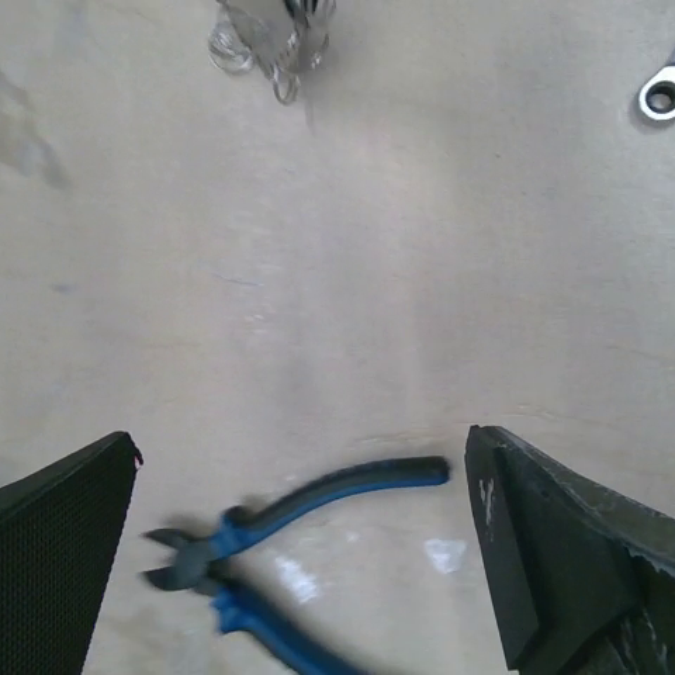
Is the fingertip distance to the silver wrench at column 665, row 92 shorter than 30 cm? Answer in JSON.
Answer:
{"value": true}
